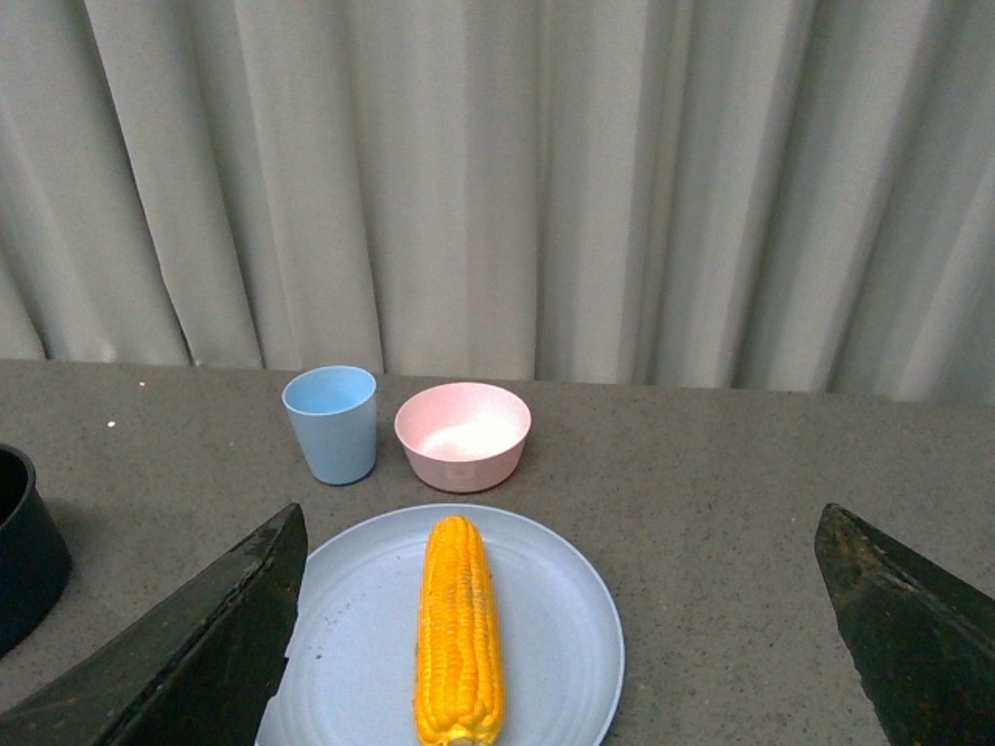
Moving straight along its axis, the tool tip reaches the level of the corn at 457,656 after 5.5in.
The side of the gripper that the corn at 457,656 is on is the left.
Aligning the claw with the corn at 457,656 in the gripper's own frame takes 1.2in left and 9.0in down.
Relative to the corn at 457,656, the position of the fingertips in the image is higher.
